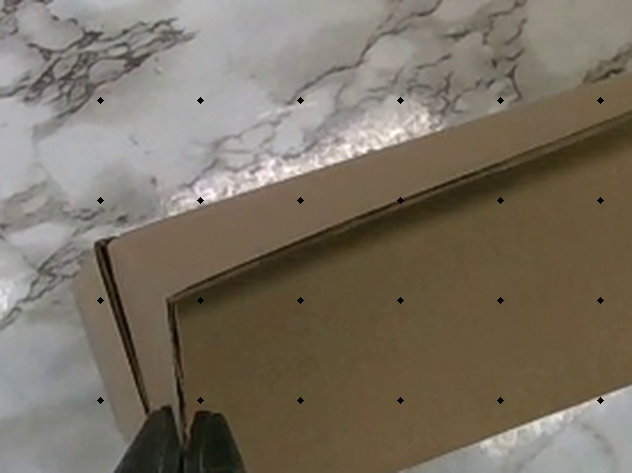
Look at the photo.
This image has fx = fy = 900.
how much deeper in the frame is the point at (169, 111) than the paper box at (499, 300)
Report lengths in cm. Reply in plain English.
16.7 cm behind.
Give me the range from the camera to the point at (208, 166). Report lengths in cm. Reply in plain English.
Looks like 35.6 cm.
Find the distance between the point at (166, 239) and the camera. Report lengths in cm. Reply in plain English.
The depth is 17.8 cm.
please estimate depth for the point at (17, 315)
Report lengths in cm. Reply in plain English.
That's 32.9 cm.
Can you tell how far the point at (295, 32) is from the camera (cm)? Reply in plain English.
37.2 cm, roughly.
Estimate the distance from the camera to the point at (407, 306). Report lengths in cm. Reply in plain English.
Around 18.0 cm.
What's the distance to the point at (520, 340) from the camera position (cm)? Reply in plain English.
Close to 18.7 cm.
